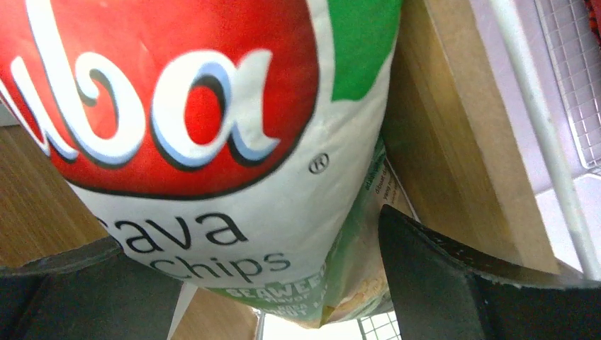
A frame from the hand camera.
1. the snack pack @ (197, 105) less than 0.07 m from the end effector fingertips
Answer yes or no.
no
